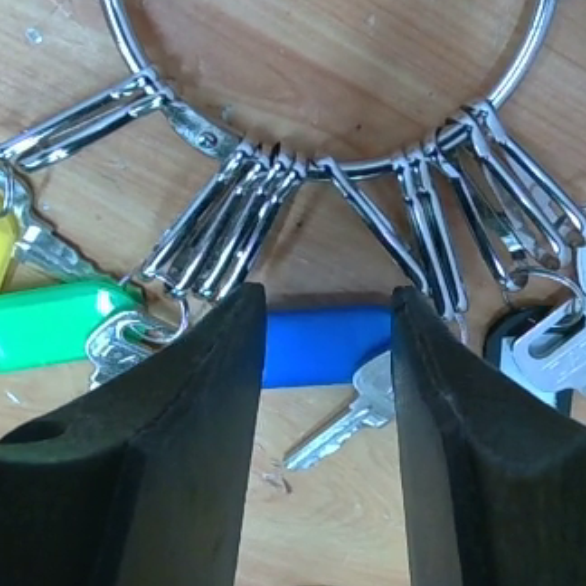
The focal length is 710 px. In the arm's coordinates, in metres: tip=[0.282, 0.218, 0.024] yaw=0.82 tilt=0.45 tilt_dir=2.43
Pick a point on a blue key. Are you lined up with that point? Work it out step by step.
Blue key: at (315, 346)
Where the gripper would land: (328, 279)
Gap right in the image ~ -0.003 m
Gap up in the image ~ -0.015 m
Image right, in the arm's axes = (cos(yaw), sin(yaw)) = (cos(0.82), sin(0.82)) = (0.682, 0.731)
Image up, in the arm's axes = (-sin(yaw), cos(yaw)) = (-0.731, 0.682)
Move = gap right * image right + gap up * image up = -0.003 * (0.682, 0.731) + (-0.015) * (-0.731, 0.682) = (0.009, -0.012) m
Target = tip + move = (0.282, 0.218) + (0.009, -0.012) = (0.291, 0.206) m
Distance to move = sqrt(0.009**2 + (-0.012)**2) = 0.015 m
Lined up (within 0.02 m)? 0.015 < 0.02, so yes
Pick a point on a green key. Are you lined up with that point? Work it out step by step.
Green key: at (29, 328)
Where the gripper would land: (328, 279)
Gap right in the image ~ -0.068 m
Gap up in the image ~ -0.012 m
Image right, in the arm's axes = (cos(yaw), sin(yaw)) = (cos(0.82), sin(0.82)) = (0.682, 0.731)
Image up, in the arm's axes = (-sin(yaw), cos(yaw)) = (-0.731, 0.682)
Move = gap right * image right + gap up * image up = -0.068 * (0.682, 0.731) + (-0.012) * (-0.731, 0.682) = (-0.038, -0.058) m
Target = tip + move = (0.282, 0.218) + (-0.038, -0.058) = (0.244, 0.160) m
Distance to move = sqrt((-0.038)**2 + (-0.058)**2) = 0.069 m
Lined up (within 0.02 m)? 0.069 >= 0.02, so no
